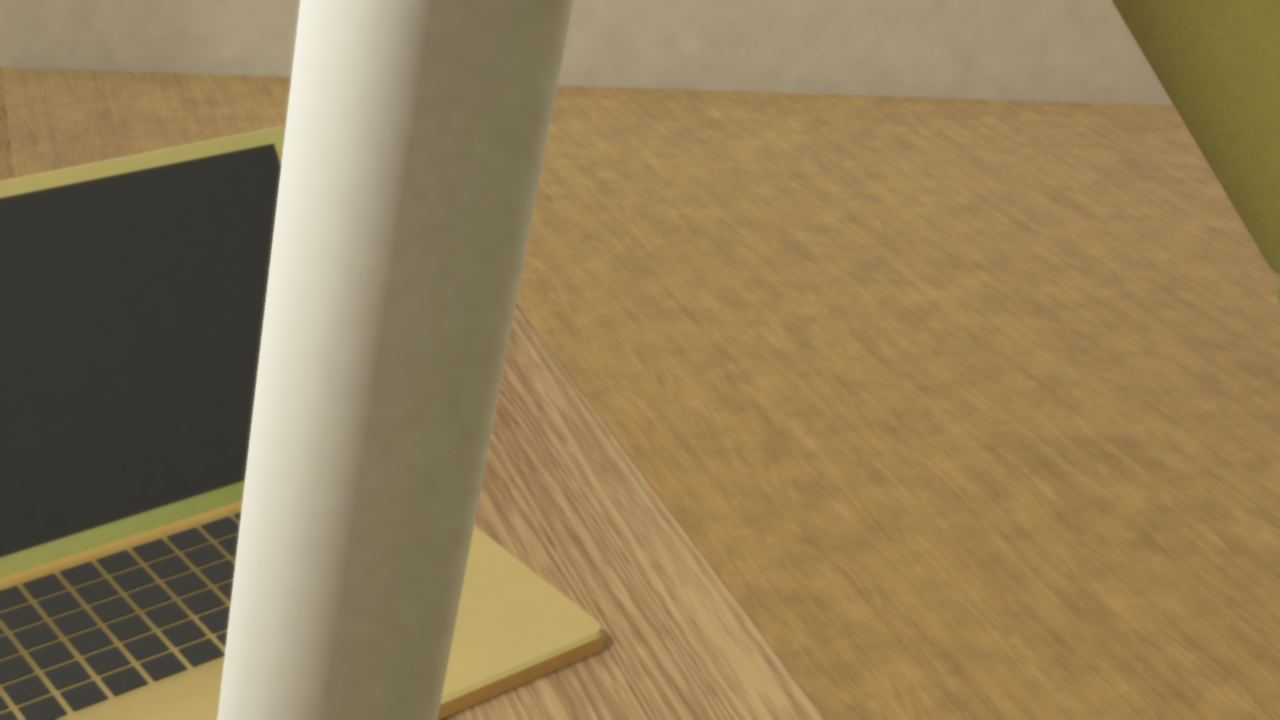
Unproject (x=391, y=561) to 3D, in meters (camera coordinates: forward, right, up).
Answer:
(0.341, -0.047, -0.038)

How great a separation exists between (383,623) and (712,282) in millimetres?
2702

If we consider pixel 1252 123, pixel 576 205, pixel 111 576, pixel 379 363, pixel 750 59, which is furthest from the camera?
pixel 750 59

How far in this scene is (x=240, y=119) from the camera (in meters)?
3.73

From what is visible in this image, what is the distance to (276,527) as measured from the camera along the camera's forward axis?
0.34 metres

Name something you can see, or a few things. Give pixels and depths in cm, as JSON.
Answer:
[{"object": "laptop", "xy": [168, 445], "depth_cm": 94.0}]

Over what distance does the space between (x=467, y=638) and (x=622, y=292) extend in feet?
7.07

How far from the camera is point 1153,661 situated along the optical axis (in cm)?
208.4

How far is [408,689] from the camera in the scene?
0.36m

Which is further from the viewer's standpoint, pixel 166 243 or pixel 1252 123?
pixel 166 243

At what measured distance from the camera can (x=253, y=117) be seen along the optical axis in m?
3.74

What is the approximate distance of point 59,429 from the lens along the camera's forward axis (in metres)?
0.91

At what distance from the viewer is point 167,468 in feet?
3.08

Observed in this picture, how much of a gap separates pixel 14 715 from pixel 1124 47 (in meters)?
3.55

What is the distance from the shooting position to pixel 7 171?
2.07m

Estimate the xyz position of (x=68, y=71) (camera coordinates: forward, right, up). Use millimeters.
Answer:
(3983, -1277, 645)

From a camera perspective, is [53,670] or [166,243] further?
[166,243]

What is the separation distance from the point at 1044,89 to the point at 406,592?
12.574 ft
